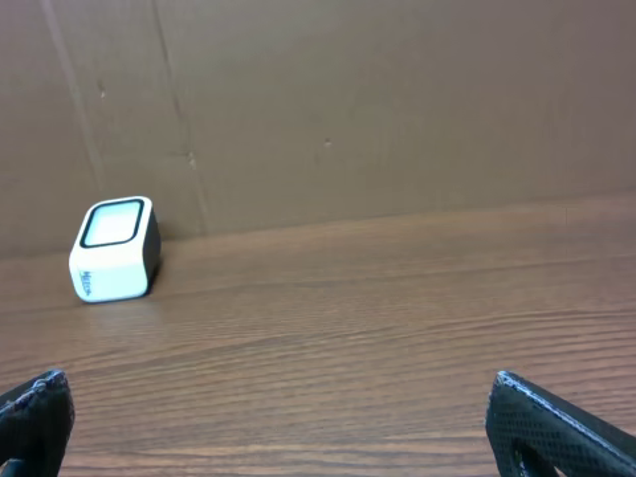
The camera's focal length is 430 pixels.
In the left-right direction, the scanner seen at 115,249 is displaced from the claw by 19.1 cm left.
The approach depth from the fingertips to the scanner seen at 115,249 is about 37.7 cm.
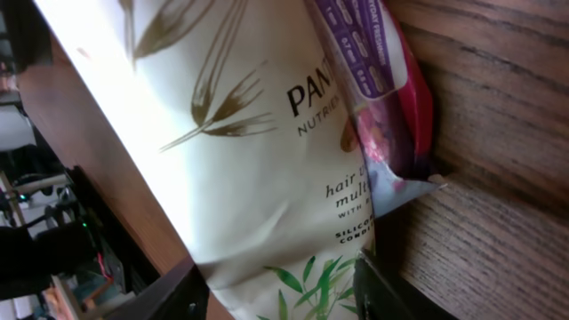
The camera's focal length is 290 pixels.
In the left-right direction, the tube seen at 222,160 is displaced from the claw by 1.4 cm left.
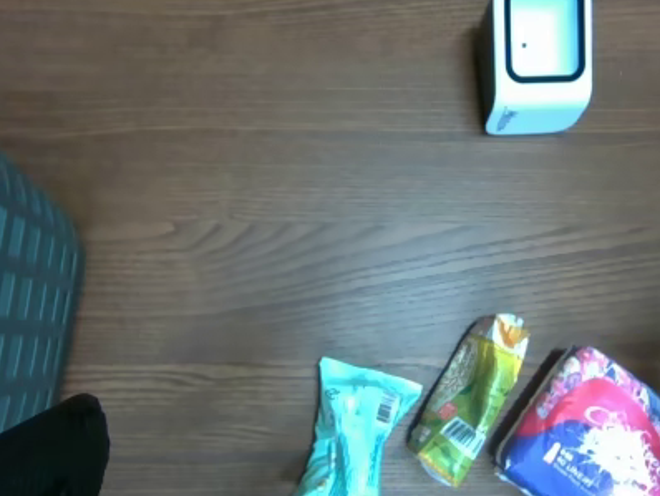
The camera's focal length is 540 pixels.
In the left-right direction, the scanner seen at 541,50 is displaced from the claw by 13.8 cm right.
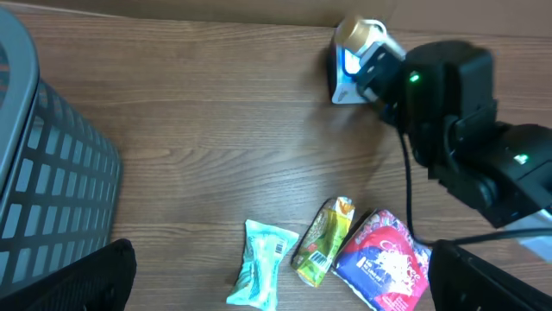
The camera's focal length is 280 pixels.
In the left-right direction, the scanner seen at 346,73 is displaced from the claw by 11.3 cm right.
